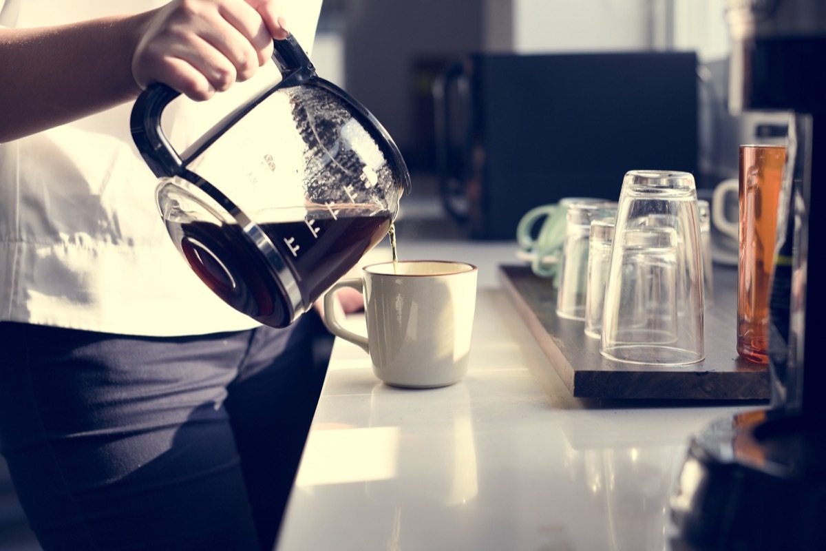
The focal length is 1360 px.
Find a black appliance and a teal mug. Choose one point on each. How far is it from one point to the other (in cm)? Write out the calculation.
Black appliance: at (557, 129), depth ≈ 180.3 cm
Teal mug: at (545, 235), depth ≈ 140.6 cm
Gap in the image plane ≈ 16.2 cm
Depth gap = 180.3 − 140.6 = 39.7 cm
Straight-line distance = √(gap in the image plane² + depth gap²) = √(16.2² + 39.7²) = 42.9 cm
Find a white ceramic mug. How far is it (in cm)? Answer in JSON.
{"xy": [413, 319], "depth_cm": 105.5}
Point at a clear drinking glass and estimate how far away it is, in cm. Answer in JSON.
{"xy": [656, 273], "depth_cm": 105.8}
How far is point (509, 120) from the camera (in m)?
1.807
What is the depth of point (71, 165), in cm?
115.5
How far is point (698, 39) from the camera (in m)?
2.265
